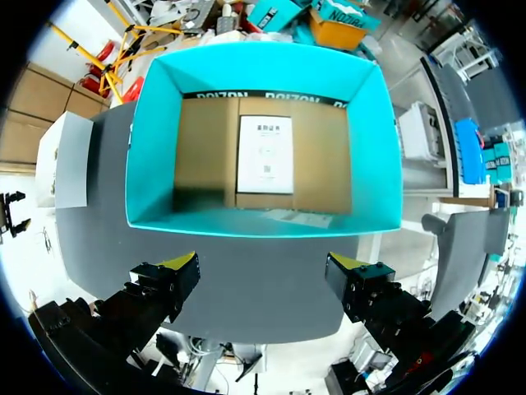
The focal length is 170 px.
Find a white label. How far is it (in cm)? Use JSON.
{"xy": [265, 160], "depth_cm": 34.6}
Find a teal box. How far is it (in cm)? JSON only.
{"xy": [179, 74], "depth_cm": 24.8}
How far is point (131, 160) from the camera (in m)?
0.20
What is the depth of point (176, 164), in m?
0.34
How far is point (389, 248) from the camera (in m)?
0.48
